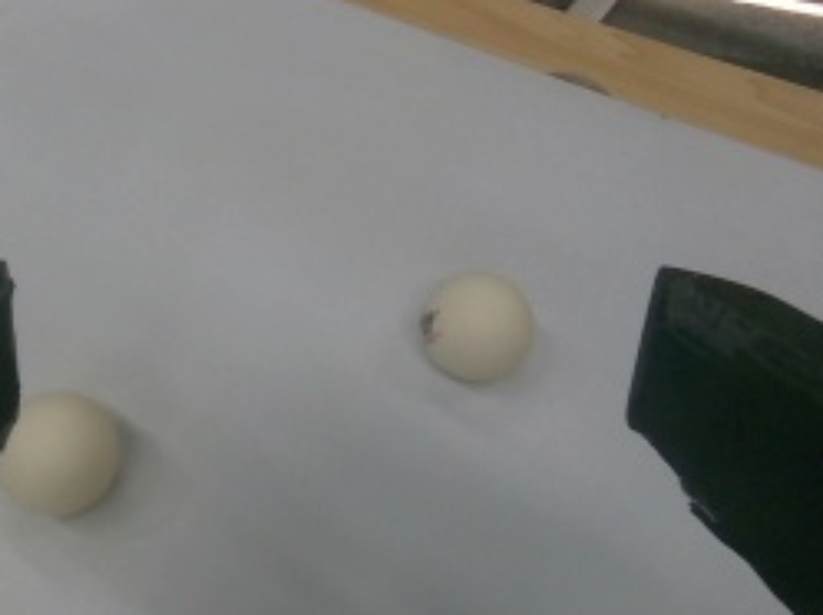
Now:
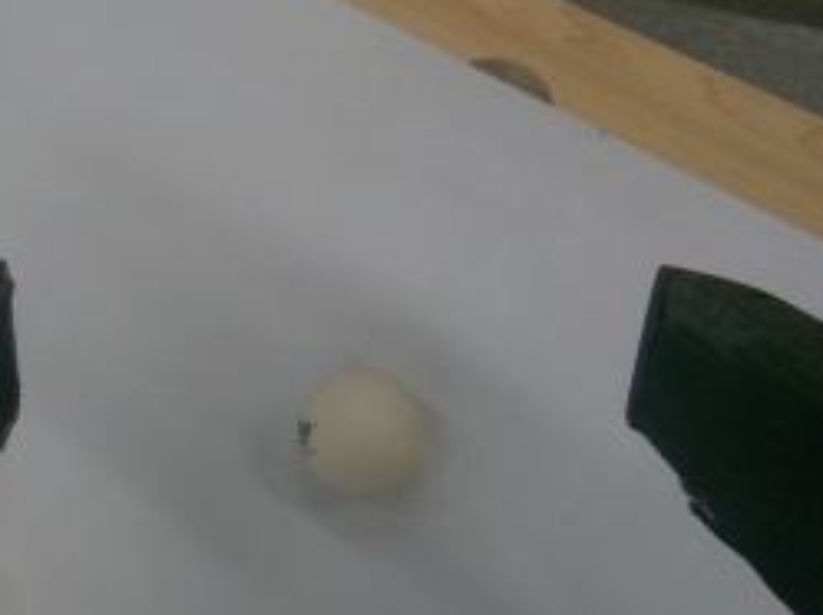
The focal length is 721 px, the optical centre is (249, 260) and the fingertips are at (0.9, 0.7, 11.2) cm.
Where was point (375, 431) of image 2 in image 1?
[488, 331]
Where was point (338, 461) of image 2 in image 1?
[459, 342]
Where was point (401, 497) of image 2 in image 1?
[506, 388]
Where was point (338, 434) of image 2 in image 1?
[458, 328]
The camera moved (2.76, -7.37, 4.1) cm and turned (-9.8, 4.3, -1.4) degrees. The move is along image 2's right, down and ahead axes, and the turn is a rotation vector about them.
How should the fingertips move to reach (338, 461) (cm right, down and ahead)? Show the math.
In image 1: (459, 342)
Lens distortion: small
With the camera's turn undone = (459, 342) rotated by (9.8, -4.3, 1.4) degrees = (400, 222)
Shift in y = 222 - 461 = -239 px
Pixels from centre = 222 - 260 = -38 px
Depth = (focal length * move down - pixels from centre * move ahead) / shift = (721 * (-7.37) - (-38) * 4.1) / (-239) = (-5313.77 - (-155.8)) / (-239) = -5157.97 / (-239) = 21.6 cm
Right of the camera = (x - centre x) * depth / focal length = (338 - 249) * 21.6 / 721 = 2.7 cm
Down from the camera = (y - centre y) * depth / focal length = (461 - 260) * 21.6 / 721 = 6.0 cm
From the fingertips = (right, down, depth) - fingertips = (2.7, 6.0, 21.6) - (0.9, 0.7, 11.2) = (1.8, 5.3, 10.4) cm
Between the fingers? no
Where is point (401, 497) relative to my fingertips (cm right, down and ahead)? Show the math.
In image 1: (506, 388)
Lens distortion: small
With the camera's turn undone = (506, 388) rotated by (9.8, -4.3, 1.4) degrees = (441, 267)
Shift in y = 267 - 497 = -230 px
Pixels from centre = 267 - 260 = 7 px
Depth = (focal length * move down - pixels from centre * move ahead) / shift = (721 * (-7.37) - 7 * 4.1) / (-230) = (-5313.77 - 28.7) / (-230) = -5342.47 / (-230) = 23.2 cm
Right of the camera = (x - centre x) * depth / focal length = (401 - 249) * 23.2 / 721 = 4.9 cm
Down from the camera = (y - centre y) * depth / focal length = (497 - 260) * 23.2 / 721 = 7.6 cm
From the fingertips = (right, down, depth) - fingertips = (4.9, 7.6, 23.2) - (0.9, 0.7, 11.2) = (4.0, 6.9, 12.0) cm
Between the fingers? no
